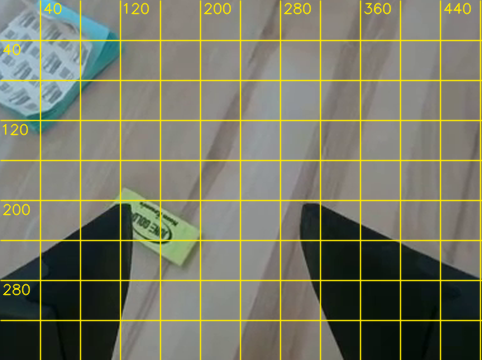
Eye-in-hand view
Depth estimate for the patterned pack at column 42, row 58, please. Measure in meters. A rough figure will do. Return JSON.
{"result_m": 0.25}
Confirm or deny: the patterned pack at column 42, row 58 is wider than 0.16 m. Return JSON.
{"result": false}
